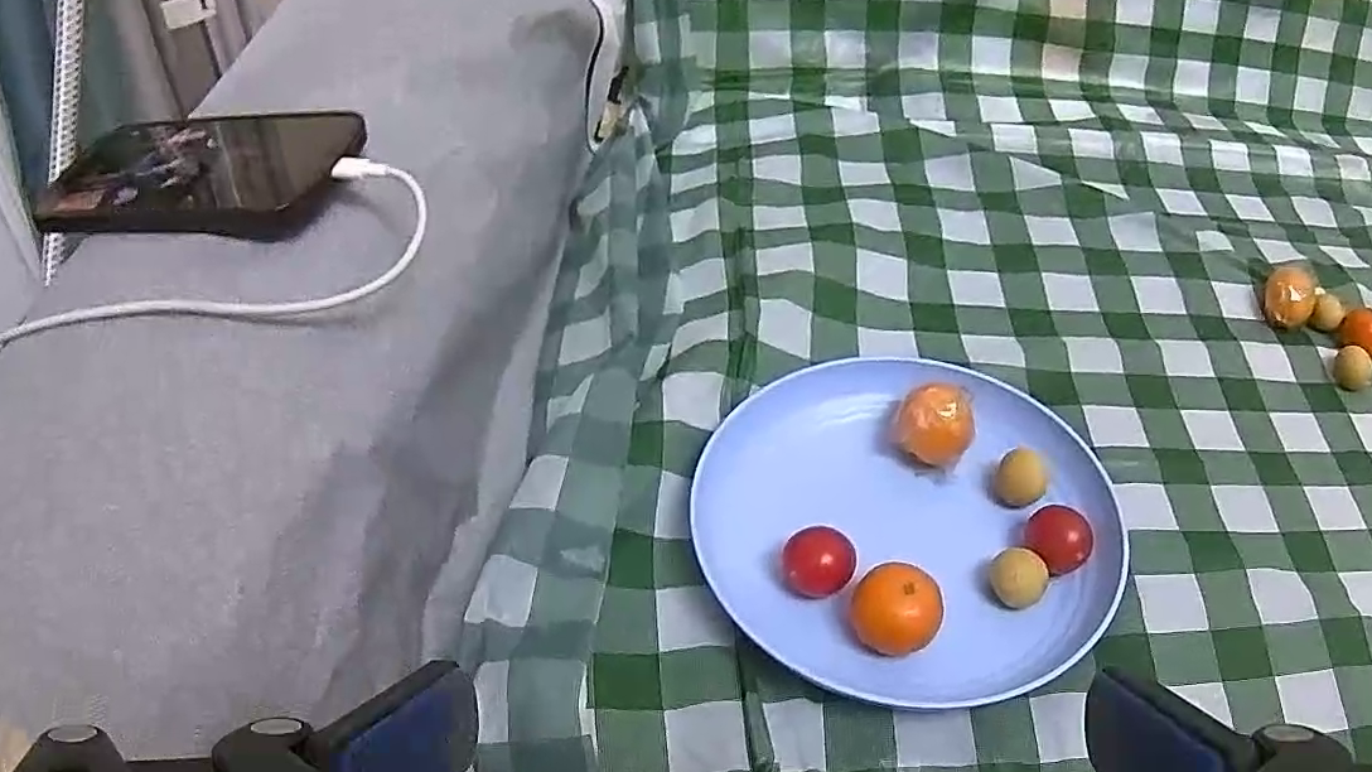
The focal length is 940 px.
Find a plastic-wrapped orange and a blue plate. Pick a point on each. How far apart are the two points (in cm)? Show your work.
Plastic-wrapped orange: pixel (936, 419), depth ~ 44.5 cm
Blue plate: pixel (802, 453), depth ~ 45.7 cm
Gap across the image ~ 6.6 cm
Depth gap = 45.7 - 44.5 = 1.2 cm
Total distance = sqrt(gap across the image**2 + depth gap**2) = sqrt(6.6**2 + 1.2**2) = 6.7 cm
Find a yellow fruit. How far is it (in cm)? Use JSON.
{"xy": [1019, 482], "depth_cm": 44.0}
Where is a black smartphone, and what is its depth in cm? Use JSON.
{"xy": [228, 174], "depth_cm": 32.3}
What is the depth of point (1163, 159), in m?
0.67
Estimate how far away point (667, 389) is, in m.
0.46
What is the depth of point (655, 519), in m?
0.42
